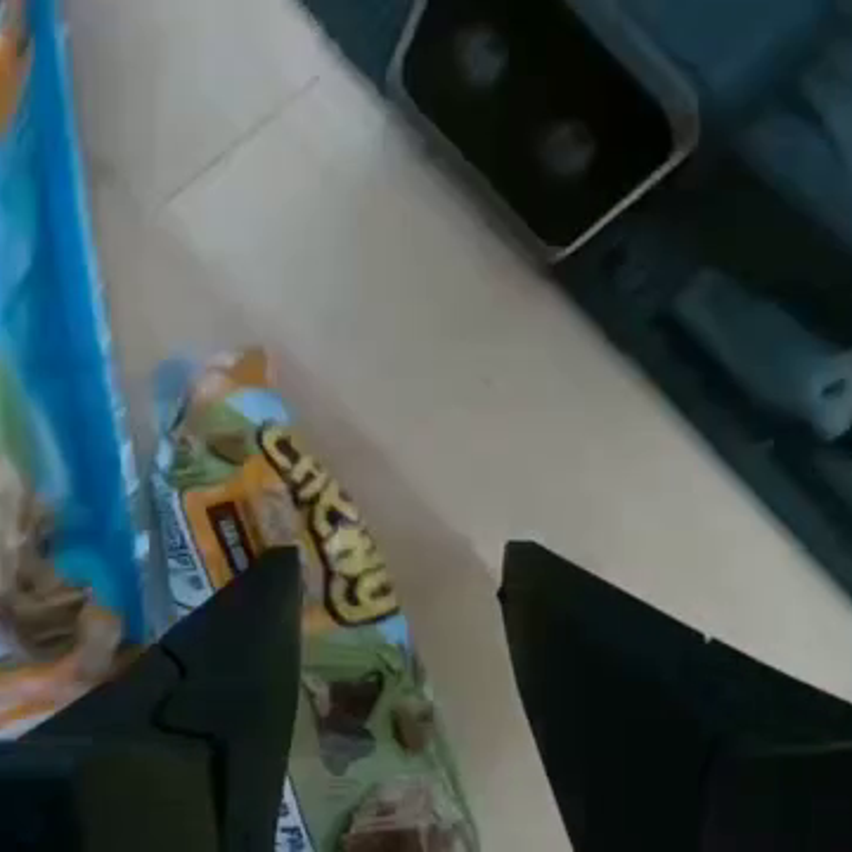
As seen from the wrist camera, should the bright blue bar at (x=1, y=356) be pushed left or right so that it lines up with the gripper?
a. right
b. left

a. right

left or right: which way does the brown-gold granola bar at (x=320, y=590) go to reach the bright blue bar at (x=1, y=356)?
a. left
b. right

a. left

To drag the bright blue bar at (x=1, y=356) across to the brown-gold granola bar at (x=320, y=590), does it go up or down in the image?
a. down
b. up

a. down

